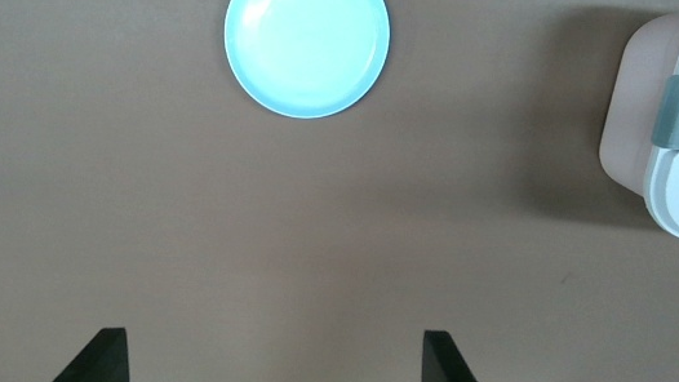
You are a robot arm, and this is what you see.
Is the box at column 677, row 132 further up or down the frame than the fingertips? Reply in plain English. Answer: The box at column 677, row 132 is further up in the frame.
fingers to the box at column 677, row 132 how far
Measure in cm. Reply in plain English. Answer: The distance from the fingertips to the box at column 677, row 132 is 44.7 cm.
